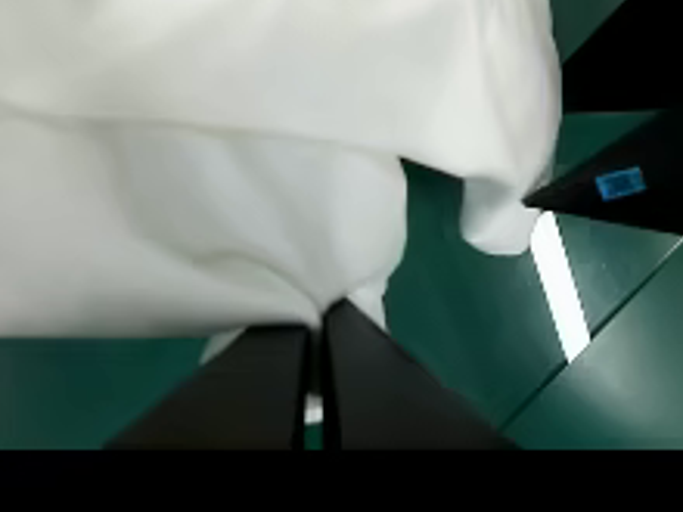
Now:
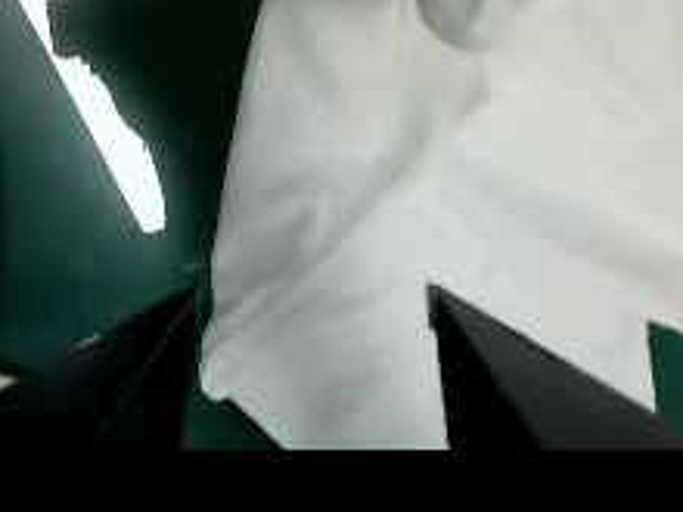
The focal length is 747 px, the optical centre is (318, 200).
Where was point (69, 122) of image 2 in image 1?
out of view
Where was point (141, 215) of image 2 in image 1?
out of view
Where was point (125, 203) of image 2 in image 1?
out of view
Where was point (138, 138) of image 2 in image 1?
out of view
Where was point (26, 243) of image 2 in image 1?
out of view
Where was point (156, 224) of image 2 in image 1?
out of view
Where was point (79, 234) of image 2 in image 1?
out of view
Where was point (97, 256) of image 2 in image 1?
out of view
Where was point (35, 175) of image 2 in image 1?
out of view
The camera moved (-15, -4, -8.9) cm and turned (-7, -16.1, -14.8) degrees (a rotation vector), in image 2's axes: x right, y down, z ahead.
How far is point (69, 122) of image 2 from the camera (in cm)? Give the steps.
In image 1: out of view, so can't triangulate
Estimated depth ≈ 28.7 cm
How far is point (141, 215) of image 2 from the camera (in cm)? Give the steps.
In image 1: out of view, so can't triangulate
Estimated depth ≈ 30.8 cm
